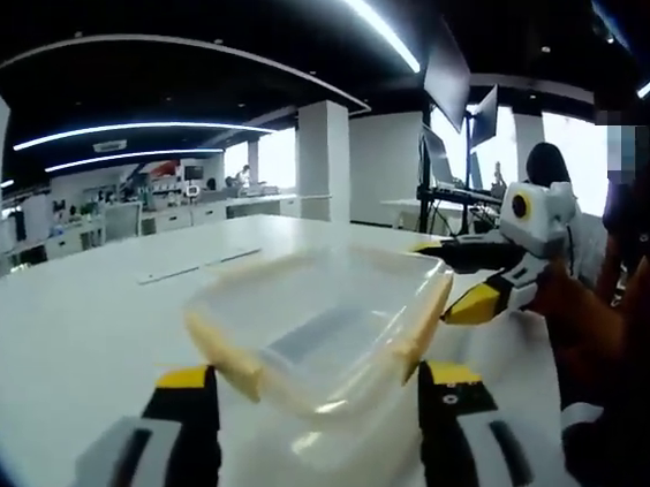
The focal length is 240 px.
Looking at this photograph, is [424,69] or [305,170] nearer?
[424,69]

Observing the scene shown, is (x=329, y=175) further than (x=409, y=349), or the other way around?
(x=329, y=175)

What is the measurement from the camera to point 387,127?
4.873m

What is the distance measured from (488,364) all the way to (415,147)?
17.314 ft

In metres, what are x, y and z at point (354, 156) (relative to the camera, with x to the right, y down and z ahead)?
(0.690, -2.033, 5.367)

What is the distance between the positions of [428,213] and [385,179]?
441.1 centimetres

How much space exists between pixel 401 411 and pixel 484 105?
1.878m

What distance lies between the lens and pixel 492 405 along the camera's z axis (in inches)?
2.18

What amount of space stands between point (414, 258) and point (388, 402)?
0.454 feet

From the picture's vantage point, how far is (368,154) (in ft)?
17.048

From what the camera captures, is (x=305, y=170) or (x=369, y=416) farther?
(x=305, y=170)

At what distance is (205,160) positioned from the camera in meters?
5.893

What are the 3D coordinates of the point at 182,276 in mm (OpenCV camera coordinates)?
(-266, 60, 396)

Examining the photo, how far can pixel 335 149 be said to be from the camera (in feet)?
14.774

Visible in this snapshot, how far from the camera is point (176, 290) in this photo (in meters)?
0.337

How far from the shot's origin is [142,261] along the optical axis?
477 mm

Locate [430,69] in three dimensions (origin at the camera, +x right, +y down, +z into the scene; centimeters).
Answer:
(34.4, -56.2, 57.8)

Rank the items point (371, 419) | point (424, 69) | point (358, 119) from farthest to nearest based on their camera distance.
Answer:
1. point (358, 119)
2. point (424, 69)
3. point (371, 419)

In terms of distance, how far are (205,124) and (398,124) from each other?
4278 mm

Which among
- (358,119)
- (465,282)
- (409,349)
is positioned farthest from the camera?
(358,119)

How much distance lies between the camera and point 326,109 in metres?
4.198

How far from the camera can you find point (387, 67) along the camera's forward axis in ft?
10.052

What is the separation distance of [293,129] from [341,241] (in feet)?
18.637
